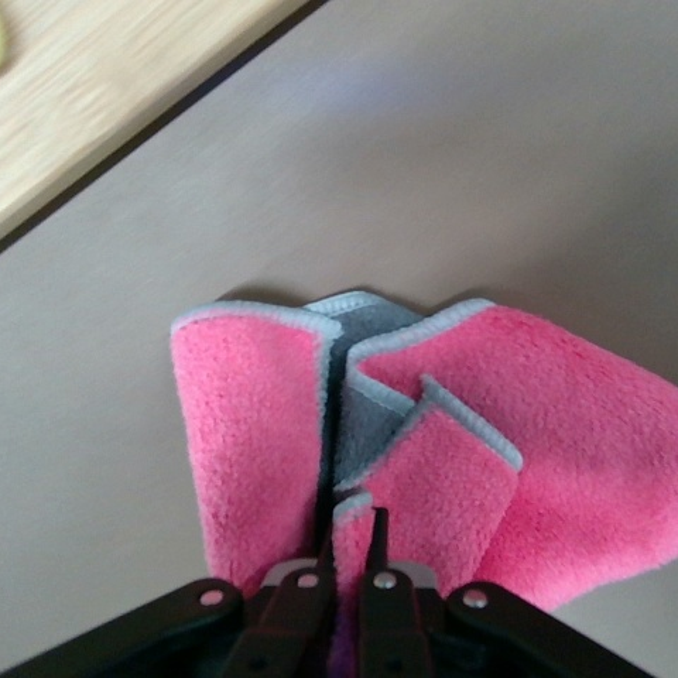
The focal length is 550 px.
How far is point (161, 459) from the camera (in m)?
0.195
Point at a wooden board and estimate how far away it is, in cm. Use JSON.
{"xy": [95, 69], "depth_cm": 14.1}
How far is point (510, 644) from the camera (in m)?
0.097
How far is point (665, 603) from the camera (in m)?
0.225
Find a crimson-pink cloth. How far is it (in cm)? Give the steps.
Pixel: (249, 360)
Edge pixels: (188, 440), (319, 457)
Apparent size = sqrt((319 - 188)^2 + (457 - 440)^2) = 132 px
Physical size: about 3.8 cm
Depth = focal length * physical size / apparent size = 550 * 3.8 / 132 = 15.8 cm
